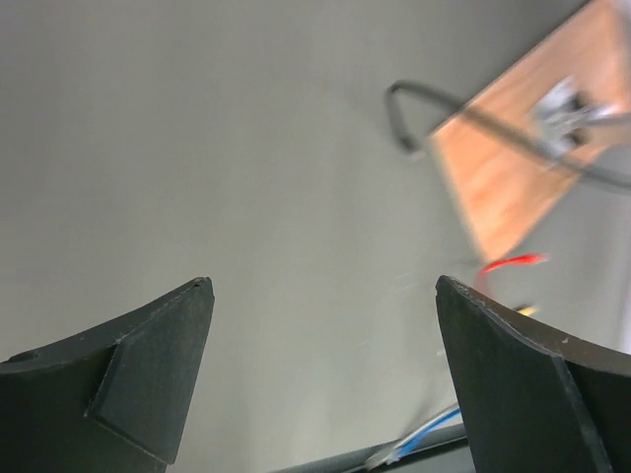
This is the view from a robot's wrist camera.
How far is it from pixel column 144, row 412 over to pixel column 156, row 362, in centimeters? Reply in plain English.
The 3D distance between pixel column 144, row 412 and pixel column 156, row 362 comes to 1.2 cm.
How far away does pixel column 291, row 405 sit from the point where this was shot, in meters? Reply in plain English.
The camera sees pixel column 291, row 405 at a depth of 0.425 m.
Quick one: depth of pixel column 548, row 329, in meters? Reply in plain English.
From where the picture was taken, pixel column 548, row 329 is about 0.094 m away.
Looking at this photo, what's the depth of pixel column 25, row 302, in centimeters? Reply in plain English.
The z-distance from the camera to pixel column 25, row 302 is 29.4 cm.
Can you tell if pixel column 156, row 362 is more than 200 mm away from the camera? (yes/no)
No.
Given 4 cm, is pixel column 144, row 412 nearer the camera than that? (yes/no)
No.
